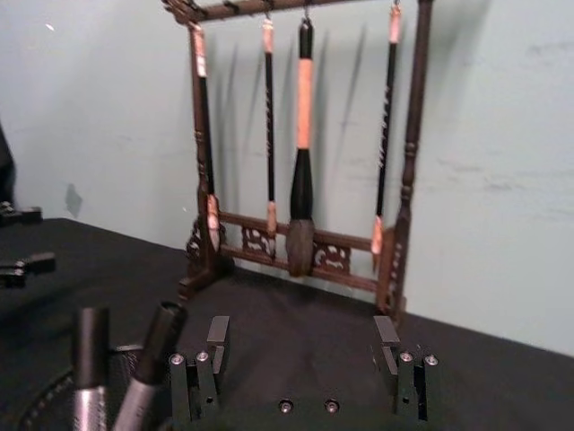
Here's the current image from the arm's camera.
Prompt: Tell me how far into the scene pixel (157, 335) sits, measured from the camera. [centimeters] Return JSON.
Response: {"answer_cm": 20.8}

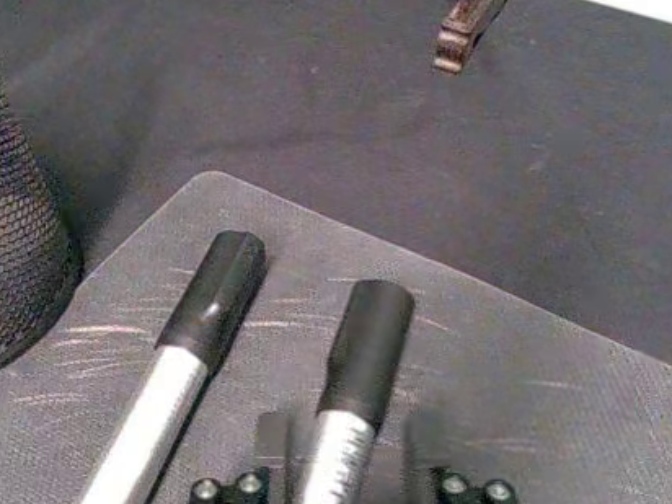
Prompt: Tell me how far into the scene pixel (364, 341) sits, measured from the camera. [centimeters] Return JSON.
Response: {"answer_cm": 18.9}

